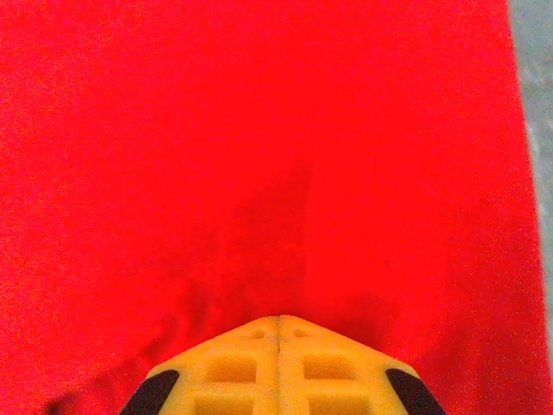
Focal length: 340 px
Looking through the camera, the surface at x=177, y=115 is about ninety-seven millimetres away.
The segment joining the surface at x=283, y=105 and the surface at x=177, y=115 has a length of thirty-one millimetres.
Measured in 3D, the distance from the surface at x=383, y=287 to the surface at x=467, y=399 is thirty-five millimetres.
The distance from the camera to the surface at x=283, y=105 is ninety-two millimetres.
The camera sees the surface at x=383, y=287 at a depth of eighty-eight millimetres.
